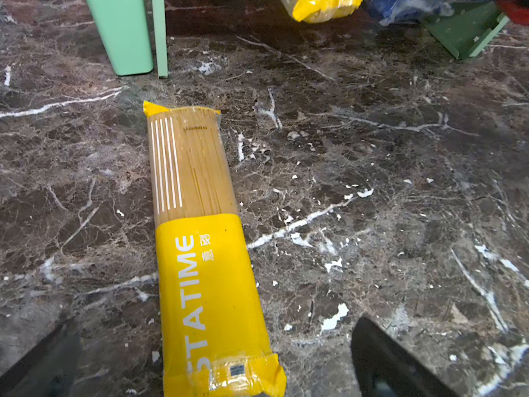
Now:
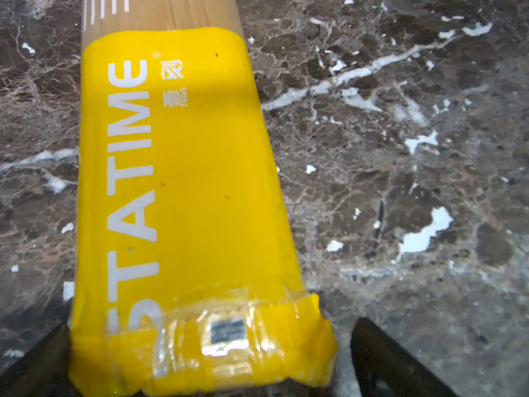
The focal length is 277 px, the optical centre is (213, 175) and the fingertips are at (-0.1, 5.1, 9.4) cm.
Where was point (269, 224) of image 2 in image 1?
[254, 319]
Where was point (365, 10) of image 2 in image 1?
[303, 182]
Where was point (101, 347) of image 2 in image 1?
[185, 379]
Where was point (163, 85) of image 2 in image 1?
[201, 248]
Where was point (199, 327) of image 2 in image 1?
[225, 368]
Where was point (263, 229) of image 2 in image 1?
[250, 322]
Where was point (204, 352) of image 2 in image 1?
[227, 379]
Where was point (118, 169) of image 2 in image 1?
[185, 295]
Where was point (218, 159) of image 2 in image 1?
[229, 288]
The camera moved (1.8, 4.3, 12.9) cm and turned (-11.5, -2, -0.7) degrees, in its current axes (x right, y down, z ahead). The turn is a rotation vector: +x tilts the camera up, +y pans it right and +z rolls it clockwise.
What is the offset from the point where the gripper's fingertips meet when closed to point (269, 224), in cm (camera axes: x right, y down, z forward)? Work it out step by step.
In image 1: (254, 319)
Lens distortion: small, but non-square pixels can throw off triangulation
Estimated depth: about 9.5 cm
Right of the camera = (x - centre x) * depth / focal length = (269 - 213) * 9.5 / 277 = 1.9 cm
Down from the camera = (y - centre y) * depth / focal length = (224 - 175) * 9.5 / 277 = 1.7 cm
Offset = (right, down, depth) - fingertips = (1.9, 1.7, 9.5) - (-0.1, 5.1, 9.4) = (2.0, -3.4, 0.1) cm
Between the fingers? no
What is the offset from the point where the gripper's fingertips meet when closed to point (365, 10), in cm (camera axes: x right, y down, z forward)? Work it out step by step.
In image 1: (303, 182)
Lens distortion: small, but non-square pixels can throw off triangulation
Estimated depth: about 17.2 cm
Right of the camera: about 9.5 cm
Down from the camera: about -9.6 cm
Offset = (right, down, depth) - fingertips = (9.5, -9.6, 17.2) - (-0.1, 5.1, 9.4) = (9.6, -14.7, 7.8) cm
Between the fingers? no
